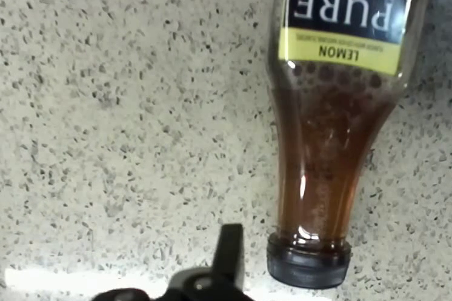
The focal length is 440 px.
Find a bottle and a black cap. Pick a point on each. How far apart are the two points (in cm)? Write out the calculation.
Bottle: at (346, 22), depth ≈ 17.5 cm
Black cap: at (312, 270), depth ≈ 19.7 cm
Gap in the image plane ≈ 10.2 cm
Depth gap = 19.7 - 17.5 = 2.2 cm
Distance = √(gap in the image plane² + depth gap²) = √(10.2² + 2.2²) = 10.4 cm
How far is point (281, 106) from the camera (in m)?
0.19
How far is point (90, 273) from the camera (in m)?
0.25
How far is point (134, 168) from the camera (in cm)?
24.6
